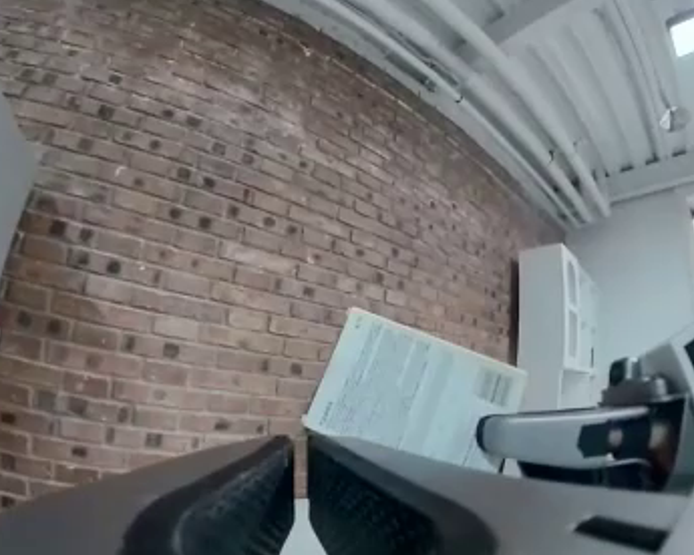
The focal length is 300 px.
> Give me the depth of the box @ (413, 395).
19.7 cm
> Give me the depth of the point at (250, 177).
85.5 cm
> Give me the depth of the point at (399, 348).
20.6 cm
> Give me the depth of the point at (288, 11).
105.5 cm
